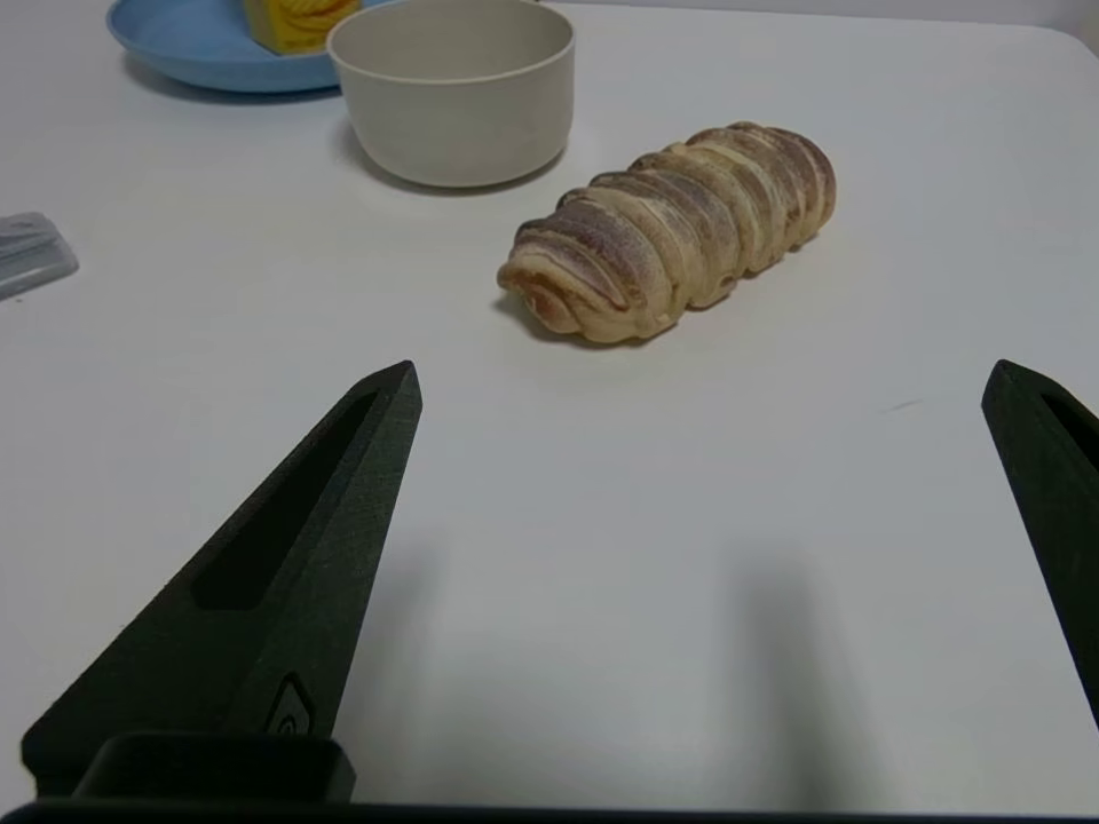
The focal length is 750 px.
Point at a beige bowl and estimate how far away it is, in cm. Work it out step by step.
Position in the image: (453, 112)
Endpoints: (344, 93), (572, 93)
Span in pixels = 572 - 344 = 228 px
Physical span ~ 10.1 cm
Distance from the camera = focal length * physical span / span in pixels = 750 * 10.1 / 228 = 33.2 cm
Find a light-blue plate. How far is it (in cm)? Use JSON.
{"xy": [204, 38], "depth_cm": 47.7}
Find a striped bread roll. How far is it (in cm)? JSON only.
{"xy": [653, 238], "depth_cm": 26.0}
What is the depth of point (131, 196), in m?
0.346
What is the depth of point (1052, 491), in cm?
9.8
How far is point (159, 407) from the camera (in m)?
0.250
